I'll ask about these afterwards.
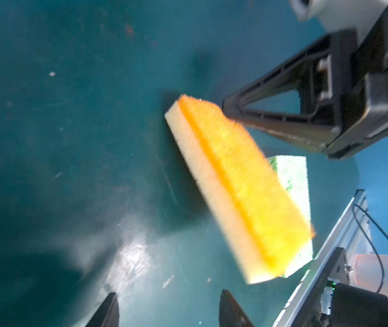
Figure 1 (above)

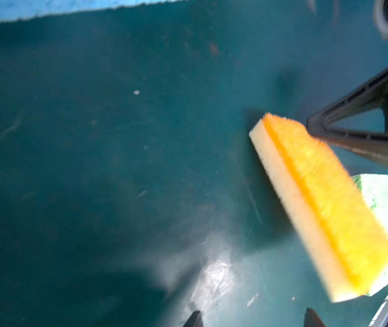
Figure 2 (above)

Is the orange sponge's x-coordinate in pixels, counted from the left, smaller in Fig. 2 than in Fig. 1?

no

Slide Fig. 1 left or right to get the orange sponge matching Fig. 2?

right

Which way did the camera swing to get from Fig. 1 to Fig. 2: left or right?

left

